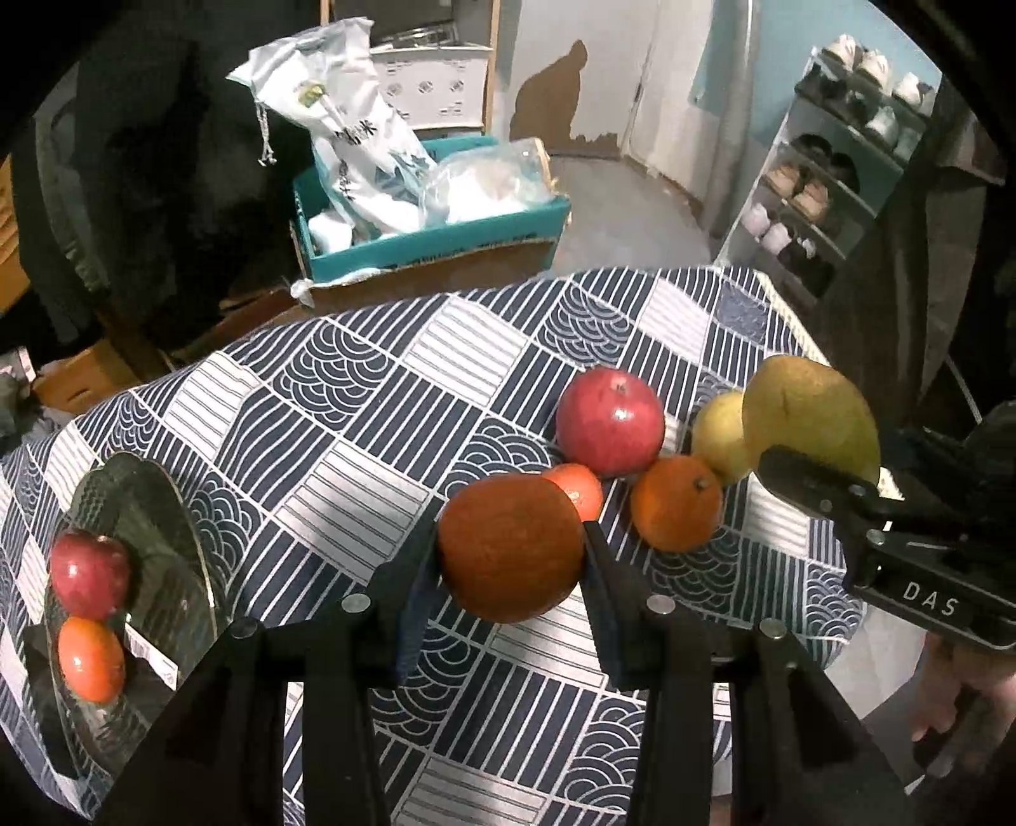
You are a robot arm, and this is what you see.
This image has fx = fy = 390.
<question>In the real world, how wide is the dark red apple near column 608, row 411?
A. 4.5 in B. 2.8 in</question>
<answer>B</answer>
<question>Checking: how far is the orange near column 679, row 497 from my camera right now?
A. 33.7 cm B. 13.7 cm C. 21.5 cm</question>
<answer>C</answer>
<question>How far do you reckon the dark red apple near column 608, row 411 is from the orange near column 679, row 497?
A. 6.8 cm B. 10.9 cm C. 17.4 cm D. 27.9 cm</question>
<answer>A</answer>
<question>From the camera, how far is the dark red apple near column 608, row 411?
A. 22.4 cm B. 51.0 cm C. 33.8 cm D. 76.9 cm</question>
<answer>A</answer>
